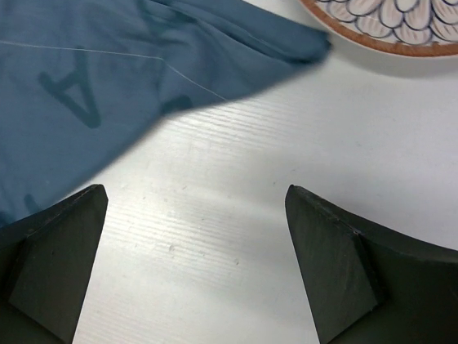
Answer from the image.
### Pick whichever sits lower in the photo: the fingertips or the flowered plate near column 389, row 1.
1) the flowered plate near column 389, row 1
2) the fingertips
2

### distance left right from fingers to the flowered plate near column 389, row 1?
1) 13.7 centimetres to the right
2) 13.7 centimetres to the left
1

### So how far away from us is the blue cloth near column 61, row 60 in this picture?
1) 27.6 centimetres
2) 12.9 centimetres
1

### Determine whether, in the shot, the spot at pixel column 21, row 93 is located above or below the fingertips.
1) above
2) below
1

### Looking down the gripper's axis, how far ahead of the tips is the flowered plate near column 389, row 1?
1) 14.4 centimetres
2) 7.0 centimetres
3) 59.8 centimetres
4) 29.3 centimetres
1

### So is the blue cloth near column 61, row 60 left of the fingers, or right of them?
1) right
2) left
2

